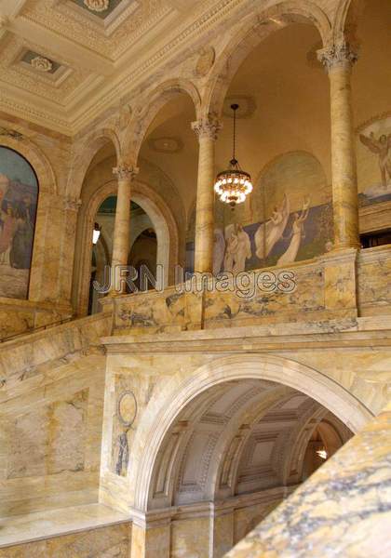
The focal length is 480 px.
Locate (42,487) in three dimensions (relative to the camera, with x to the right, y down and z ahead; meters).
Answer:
(-2.52, 3.43, 7.92)

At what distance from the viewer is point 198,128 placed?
810cm

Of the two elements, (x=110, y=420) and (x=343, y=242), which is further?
(x=110, y=420)

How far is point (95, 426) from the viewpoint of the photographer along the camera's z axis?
28.3 feet

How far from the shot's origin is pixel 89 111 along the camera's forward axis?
11.7 m

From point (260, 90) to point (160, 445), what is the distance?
26.4 feet

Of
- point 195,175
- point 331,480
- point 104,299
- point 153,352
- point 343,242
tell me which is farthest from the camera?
point 195,175

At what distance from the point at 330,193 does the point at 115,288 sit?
537cm

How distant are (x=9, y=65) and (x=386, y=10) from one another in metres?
7.95

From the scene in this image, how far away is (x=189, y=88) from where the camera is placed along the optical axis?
8633 mm

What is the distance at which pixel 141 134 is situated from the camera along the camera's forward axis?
9.97 metres

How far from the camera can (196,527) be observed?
8.16 metres

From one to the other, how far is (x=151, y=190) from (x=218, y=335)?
28.3 ft

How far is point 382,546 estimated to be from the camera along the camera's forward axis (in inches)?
42.8

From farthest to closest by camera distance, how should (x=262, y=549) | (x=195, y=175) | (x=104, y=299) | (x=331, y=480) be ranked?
(x=195, y=175) > (x=104, y=299) > (x=331, y=480) > (x=262, y=549)

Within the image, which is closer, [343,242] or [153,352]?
[343,242]

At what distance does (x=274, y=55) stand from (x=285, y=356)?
695 centimetres

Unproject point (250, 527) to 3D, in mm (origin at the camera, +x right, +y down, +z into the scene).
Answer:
(1039, 4670, 9039)

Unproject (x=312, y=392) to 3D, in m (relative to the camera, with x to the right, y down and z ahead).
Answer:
(1.31, 1.28, 5.41)

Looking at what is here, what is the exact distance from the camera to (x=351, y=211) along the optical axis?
5.79m

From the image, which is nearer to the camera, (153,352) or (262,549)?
(262,549)

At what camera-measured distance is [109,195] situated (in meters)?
13.8

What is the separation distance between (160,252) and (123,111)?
4.90 meters
